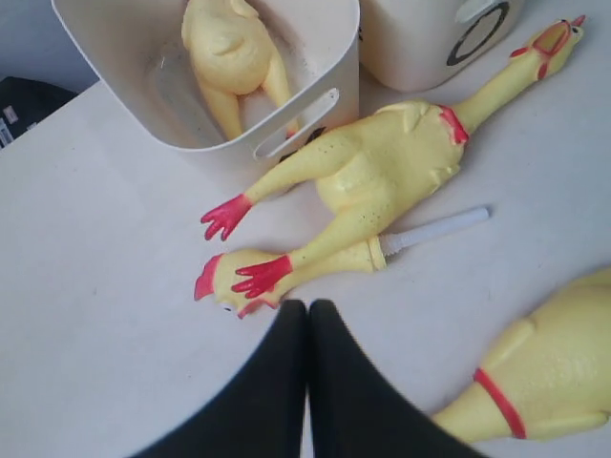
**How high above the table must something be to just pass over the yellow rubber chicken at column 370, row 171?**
approximately 0.098 metres

